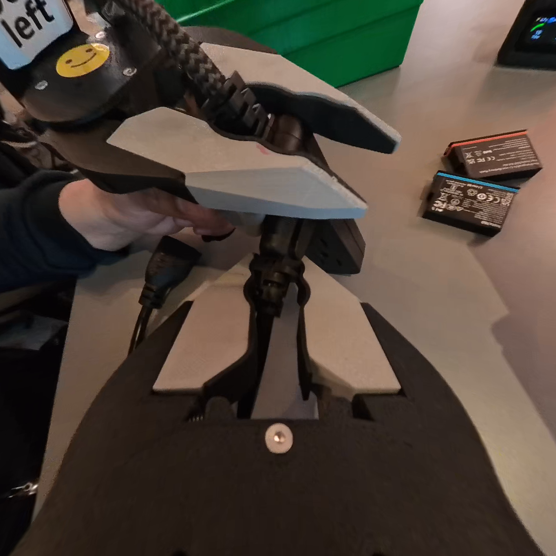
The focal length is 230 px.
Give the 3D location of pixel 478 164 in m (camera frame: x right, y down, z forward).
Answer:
(0.163, -0.093, 0.190)

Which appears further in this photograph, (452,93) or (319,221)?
(452,93)

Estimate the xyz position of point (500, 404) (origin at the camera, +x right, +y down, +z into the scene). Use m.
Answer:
(0.131, 0.075, 0.138)

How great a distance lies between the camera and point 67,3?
0.107 m

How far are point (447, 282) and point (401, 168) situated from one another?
0.116 m

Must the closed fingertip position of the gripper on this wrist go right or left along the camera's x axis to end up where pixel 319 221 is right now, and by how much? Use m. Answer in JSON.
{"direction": "right", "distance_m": 0.023}

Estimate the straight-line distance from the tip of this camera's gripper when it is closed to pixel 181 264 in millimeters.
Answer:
106

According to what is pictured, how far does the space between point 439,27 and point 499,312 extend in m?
0.362

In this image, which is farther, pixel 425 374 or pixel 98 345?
pixel 98 345

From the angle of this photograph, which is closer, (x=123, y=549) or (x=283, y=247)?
(x=123, y=549)

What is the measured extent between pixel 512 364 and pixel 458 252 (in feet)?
0.263

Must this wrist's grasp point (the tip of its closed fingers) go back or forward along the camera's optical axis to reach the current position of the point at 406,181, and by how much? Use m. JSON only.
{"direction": "forward", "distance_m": 0.058}

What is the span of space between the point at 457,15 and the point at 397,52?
12.1cm

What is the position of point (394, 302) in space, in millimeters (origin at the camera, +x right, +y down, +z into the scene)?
(87, 18, 173)

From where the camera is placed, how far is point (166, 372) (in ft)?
0.220

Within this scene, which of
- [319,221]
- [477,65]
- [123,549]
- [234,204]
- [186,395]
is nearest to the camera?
[123,549]

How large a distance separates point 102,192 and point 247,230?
11.6cm

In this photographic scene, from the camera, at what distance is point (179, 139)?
0.087 m

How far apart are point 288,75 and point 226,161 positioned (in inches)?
1.94

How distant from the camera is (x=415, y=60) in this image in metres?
0.273

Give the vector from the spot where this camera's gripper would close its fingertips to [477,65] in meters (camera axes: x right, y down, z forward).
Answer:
(0.214, -0.214, 0.097)

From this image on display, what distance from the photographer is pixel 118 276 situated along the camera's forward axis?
0.236 m

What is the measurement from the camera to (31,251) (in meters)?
0.215

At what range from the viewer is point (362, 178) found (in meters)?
0.222

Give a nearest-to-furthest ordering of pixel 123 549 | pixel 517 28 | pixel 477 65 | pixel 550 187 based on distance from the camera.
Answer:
pixel 123 549
pixel 550 187
pixel 517 28
pixel 477 65

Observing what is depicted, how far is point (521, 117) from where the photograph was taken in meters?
0.213

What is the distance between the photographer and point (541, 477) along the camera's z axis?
12.3cm
